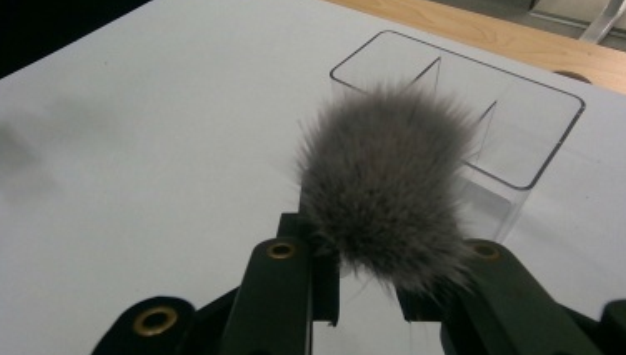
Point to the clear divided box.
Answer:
[473,120]

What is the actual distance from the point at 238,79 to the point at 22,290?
10.50 inches

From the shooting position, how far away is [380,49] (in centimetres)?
24.3

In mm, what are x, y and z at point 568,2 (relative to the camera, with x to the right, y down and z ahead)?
(1141, -781, 1565)

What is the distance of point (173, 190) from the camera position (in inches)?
12.45

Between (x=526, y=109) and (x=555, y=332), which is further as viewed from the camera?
(x=526, y=109)

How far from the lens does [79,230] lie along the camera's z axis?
0.999 feet

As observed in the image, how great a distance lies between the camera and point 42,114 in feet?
1.350

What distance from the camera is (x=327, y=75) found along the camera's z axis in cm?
38.4

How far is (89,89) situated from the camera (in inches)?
16.91

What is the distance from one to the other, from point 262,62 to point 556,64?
323mm

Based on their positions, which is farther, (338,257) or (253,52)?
(253,52)

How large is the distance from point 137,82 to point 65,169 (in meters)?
0.129

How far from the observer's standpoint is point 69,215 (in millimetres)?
316

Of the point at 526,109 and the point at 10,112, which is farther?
the point at 10,112

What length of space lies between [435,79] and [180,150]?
9.31 inches

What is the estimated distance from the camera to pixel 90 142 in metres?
0.372

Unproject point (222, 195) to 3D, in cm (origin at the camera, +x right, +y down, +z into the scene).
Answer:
(-7.6, 1.5, 30.5)
